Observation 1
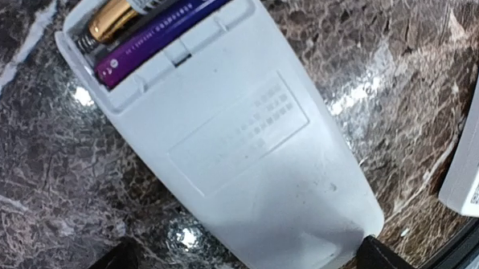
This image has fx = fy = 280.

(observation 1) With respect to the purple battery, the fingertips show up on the right side of the frame.
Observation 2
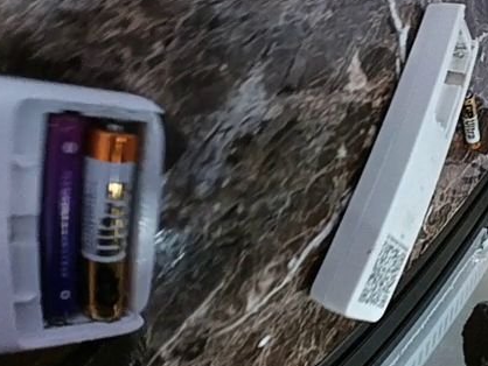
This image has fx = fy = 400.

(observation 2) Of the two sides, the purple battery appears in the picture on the left.
